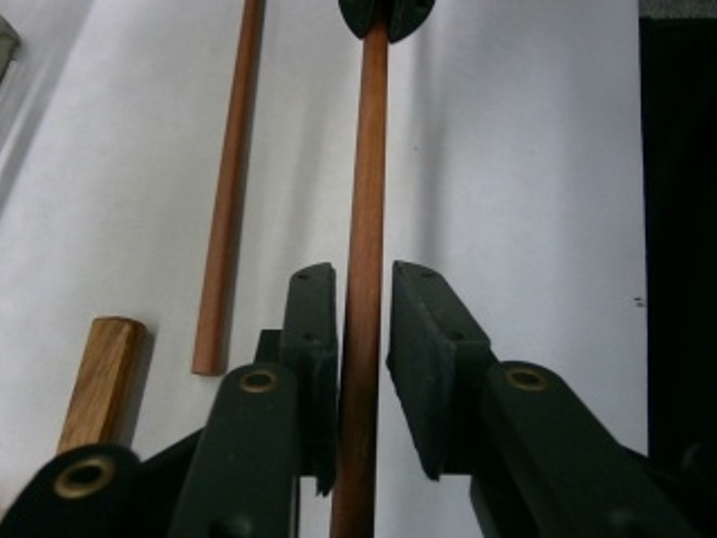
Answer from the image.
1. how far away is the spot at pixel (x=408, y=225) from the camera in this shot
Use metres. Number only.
0.157
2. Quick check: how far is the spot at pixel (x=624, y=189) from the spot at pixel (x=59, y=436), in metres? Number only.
0.189
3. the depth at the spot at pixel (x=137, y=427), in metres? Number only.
0.141
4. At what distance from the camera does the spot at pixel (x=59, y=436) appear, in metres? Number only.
0.141
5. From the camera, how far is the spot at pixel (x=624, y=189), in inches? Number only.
6.1
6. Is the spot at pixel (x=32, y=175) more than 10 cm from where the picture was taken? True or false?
true
